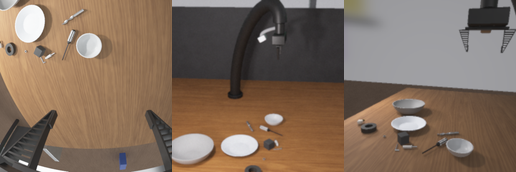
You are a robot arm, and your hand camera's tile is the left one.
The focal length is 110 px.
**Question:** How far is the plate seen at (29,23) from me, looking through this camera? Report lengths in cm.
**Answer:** 35.4 centimetres from the camera.

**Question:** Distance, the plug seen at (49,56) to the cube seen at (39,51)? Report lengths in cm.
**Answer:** approx 4.5 centimetres

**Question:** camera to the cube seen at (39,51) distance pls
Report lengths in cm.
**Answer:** Roughly 38.1 centimetres.

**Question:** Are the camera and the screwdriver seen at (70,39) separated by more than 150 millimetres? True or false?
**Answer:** True

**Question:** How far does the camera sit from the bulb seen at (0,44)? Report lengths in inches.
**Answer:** 15.8 inches, roughly.

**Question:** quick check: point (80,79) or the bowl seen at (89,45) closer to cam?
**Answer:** I'd say the bowl seen at (89,45).

